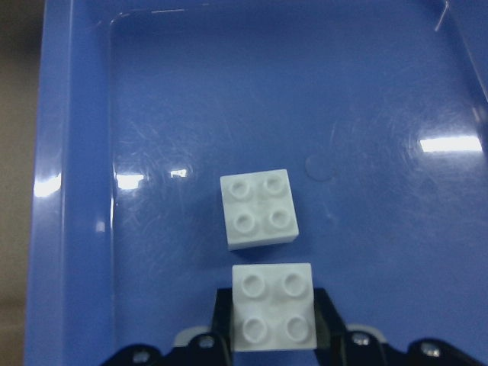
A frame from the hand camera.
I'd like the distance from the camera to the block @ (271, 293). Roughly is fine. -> 6 inches
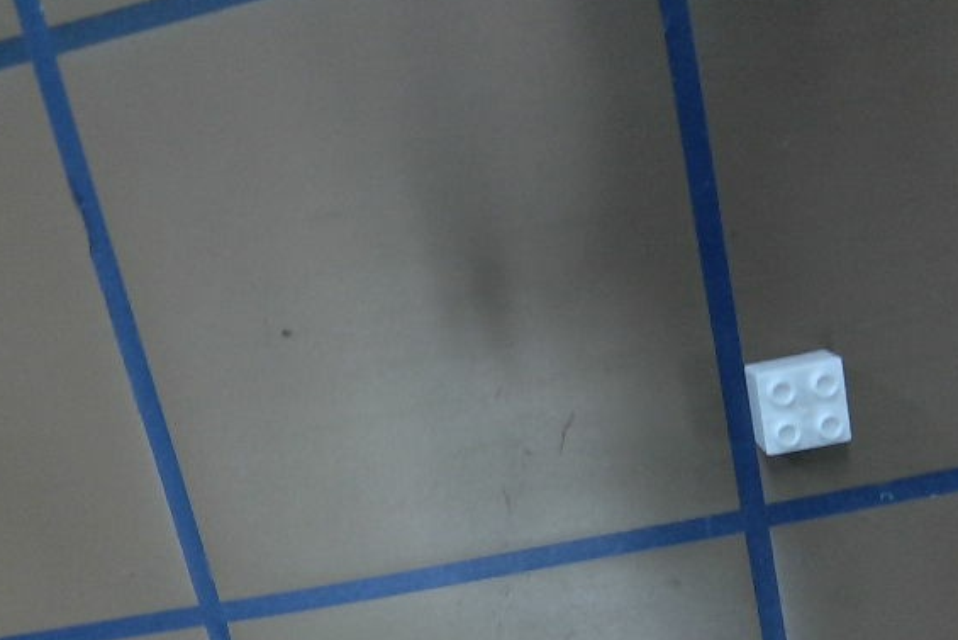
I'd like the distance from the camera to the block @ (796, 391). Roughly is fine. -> 12 inches
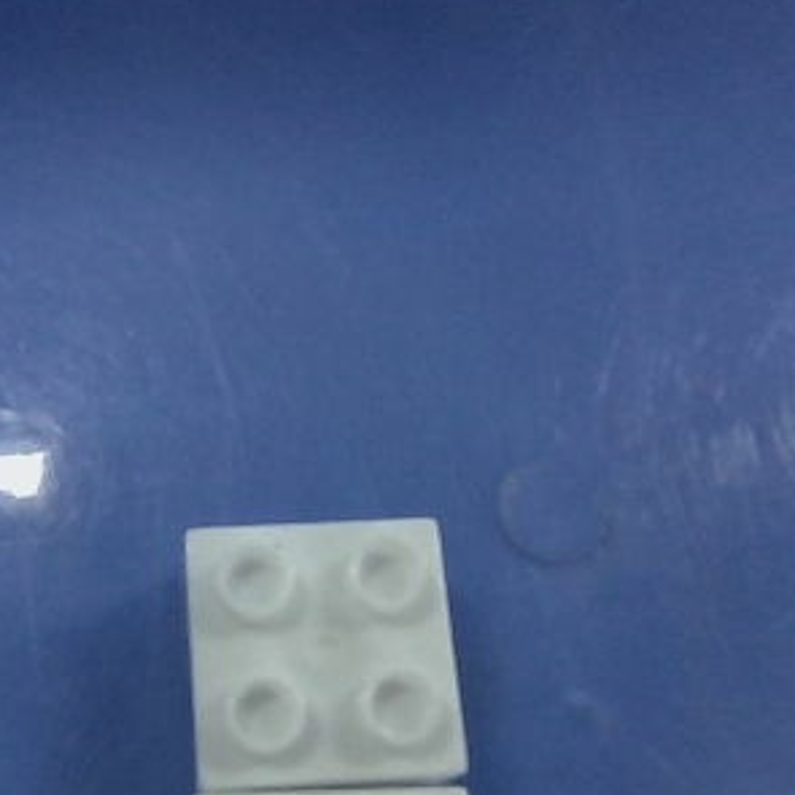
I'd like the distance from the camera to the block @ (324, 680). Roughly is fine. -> 6 inches
